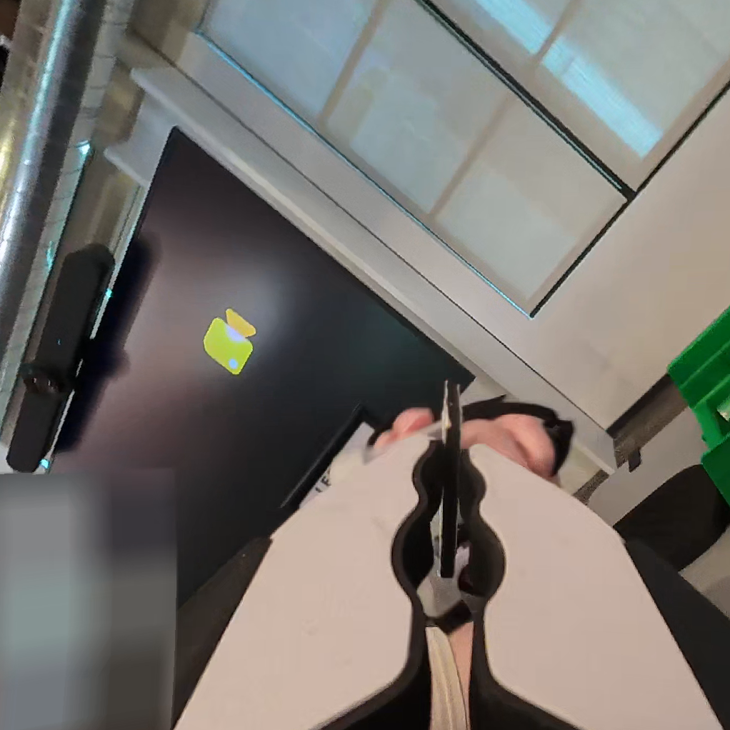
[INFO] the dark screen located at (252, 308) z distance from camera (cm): 171.4
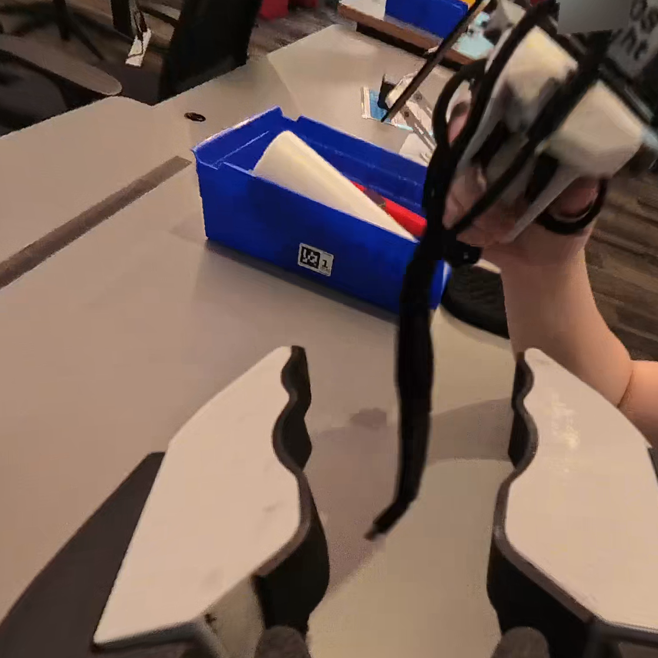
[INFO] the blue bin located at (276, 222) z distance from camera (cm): 55.1
